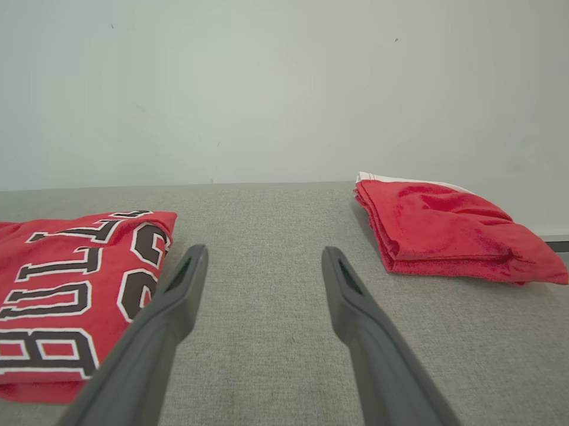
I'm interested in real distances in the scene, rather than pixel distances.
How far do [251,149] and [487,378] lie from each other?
60.1 cm

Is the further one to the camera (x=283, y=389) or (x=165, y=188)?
(x=165, y=188)

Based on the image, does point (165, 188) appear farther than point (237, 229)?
Yes

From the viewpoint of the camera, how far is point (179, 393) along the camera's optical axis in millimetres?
172

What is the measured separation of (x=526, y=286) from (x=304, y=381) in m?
0.220

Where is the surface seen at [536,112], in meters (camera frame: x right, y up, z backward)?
(0.583, 0.235, -0.686)

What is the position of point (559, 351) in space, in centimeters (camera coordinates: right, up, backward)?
(19.6, -9.9, -20.9)

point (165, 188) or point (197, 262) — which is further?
point (165, 188)

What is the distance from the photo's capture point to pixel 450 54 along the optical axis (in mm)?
617

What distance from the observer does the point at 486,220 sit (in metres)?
0.277

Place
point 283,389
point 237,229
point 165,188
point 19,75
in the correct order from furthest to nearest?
1. point 19,75
2. point 165,188
3. point 237,229
4. point 283,389

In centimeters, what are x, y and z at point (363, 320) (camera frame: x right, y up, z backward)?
(2.0, -2.8, -7.6)

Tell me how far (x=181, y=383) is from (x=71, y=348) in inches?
2.64

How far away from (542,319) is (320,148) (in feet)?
1.761

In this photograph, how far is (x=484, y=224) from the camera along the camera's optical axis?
0.867 feet

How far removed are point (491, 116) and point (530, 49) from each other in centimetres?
14.9

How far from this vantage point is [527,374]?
194 millimetres

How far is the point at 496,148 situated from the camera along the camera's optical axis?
726 millimetres

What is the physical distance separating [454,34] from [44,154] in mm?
962

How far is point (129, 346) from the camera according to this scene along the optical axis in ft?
0.212

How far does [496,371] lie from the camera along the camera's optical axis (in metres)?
0.195

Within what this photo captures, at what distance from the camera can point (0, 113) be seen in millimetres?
617

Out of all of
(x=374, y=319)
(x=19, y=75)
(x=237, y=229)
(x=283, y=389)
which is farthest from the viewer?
(x=19, y=75)
